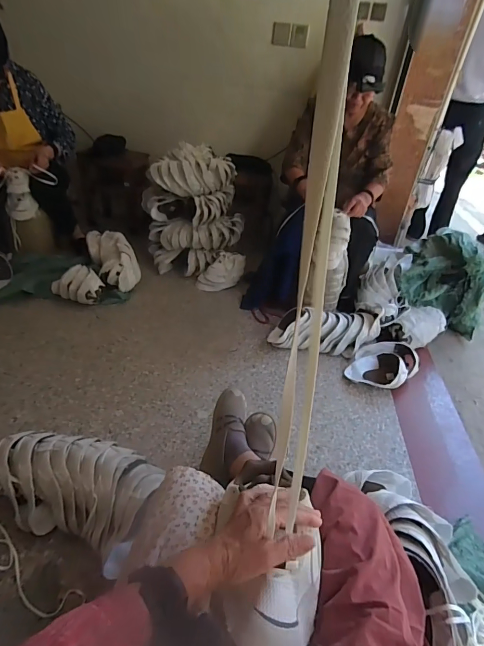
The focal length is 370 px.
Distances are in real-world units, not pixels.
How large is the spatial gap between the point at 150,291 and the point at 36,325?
1.702 feet

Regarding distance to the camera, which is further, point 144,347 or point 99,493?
point 144,347

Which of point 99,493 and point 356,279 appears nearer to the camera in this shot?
point 99,493

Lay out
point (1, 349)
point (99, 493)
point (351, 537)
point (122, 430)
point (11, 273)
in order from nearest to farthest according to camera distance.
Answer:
1. point (351, 537)
2. point (99, 493)
3. point (122, 430)
4. point (1, 349)
5. point (11, 273)

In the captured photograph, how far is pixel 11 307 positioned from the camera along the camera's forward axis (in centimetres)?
156.0

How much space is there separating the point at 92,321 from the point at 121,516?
928 millimetres

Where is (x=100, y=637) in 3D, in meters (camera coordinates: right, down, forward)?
(-0.112, 0.250, 0.297)

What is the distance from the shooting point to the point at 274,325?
1.591 meters

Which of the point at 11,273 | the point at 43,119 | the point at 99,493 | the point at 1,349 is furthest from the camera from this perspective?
the point at 43,119

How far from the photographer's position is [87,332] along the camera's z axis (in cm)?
146.7

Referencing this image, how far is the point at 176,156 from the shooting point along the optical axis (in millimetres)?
1758

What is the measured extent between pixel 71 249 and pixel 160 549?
1.839 metres

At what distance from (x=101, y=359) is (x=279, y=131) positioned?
5.698 feet

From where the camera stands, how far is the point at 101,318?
154.4cm

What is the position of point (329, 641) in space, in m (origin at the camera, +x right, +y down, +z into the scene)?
(0.093, 0.339, 0.397)

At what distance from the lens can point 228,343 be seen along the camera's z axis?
1.481 meters

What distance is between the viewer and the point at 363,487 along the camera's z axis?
2.923 ft

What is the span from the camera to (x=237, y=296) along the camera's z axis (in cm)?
178.0

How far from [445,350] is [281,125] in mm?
1575

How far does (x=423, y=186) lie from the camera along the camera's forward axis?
2.222 m

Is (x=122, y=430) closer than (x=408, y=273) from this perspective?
Yes

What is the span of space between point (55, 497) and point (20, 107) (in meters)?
1.859

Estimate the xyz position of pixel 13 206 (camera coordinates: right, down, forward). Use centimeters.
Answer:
(-103.8, -52.9, 168.9)
